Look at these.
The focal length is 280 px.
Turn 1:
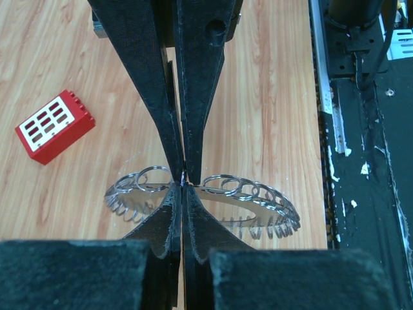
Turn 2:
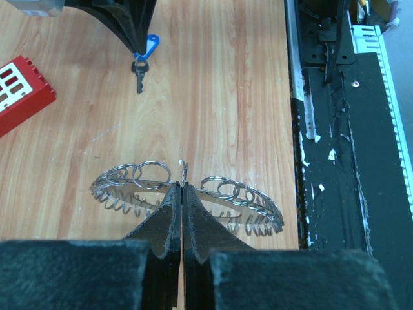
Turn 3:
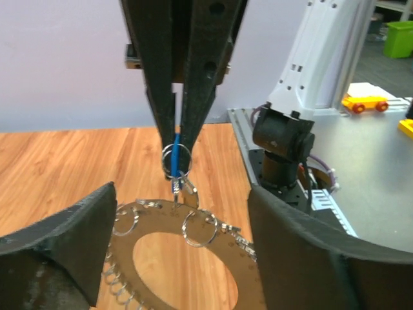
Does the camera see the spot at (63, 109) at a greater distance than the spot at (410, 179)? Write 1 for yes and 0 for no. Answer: 1
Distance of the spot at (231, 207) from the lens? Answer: ~47.8 cm.
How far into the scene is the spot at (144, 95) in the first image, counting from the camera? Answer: ~11.3 cm.
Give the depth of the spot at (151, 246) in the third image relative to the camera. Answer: ~40.9 cm.
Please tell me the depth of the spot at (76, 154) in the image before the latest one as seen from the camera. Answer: ~33.5 cm.
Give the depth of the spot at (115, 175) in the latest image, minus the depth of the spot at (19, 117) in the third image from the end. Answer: 10.9 cm.
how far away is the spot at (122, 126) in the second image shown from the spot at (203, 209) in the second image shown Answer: ~27.0 cm.
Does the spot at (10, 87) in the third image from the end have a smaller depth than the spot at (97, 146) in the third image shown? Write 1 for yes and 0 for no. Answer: 1
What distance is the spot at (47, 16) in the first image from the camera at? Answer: ~51.7 cm.
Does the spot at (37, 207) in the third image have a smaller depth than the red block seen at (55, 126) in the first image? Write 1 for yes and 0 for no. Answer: 0
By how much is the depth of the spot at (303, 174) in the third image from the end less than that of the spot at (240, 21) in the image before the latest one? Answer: 7.3 cm.
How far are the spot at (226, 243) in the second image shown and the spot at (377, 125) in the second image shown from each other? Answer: ~35.8 cm.
